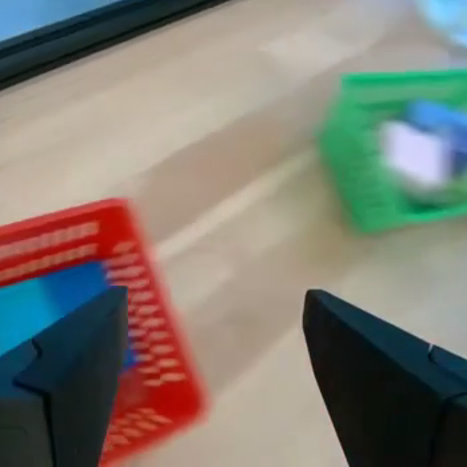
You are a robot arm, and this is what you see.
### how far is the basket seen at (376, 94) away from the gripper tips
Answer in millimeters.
276 millimetres in a straight line.

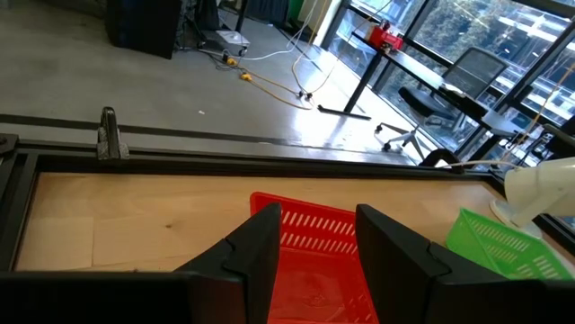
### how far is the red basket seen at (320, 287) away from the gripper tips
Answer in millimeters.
195 millimetres in a straight line.

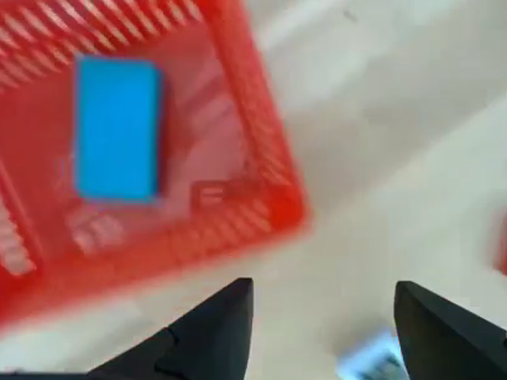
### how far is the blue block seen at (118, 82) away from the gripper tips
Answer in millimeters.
135 millimetres in a straight line.

